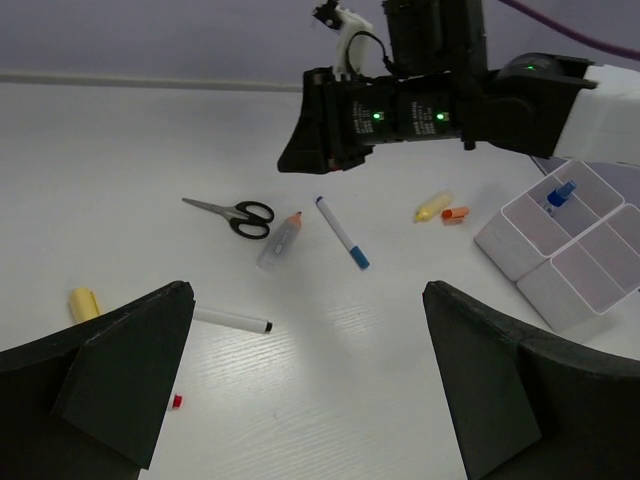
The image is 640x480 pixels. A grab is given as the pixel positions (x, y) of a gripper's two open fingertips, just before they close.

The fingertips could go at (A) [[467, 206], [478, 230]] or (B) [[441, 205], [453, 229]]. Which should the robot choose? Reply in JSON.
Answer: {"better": "B", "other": "misses"}

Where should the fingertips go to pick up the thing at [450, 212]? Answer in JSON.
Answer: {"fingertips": [[442, 206], [451, 228]]}

